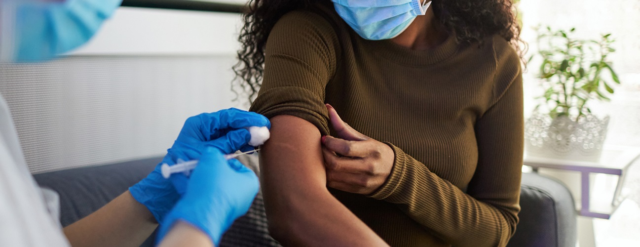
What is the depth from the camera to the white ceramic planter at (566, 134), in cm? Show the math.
Edge pixels: (524, 134), (605, 138)
Actual size parallel to the image plane ≈ 31.0 cm
Apparent size = √((605 − 524)² + (138 − 134)²) = 81 px
Focal length ≈ 470 px
Distance from the camera = focal length × actual size ÷ apparent size = 470 × 31.0 ÷ 81 = 179.9 cm
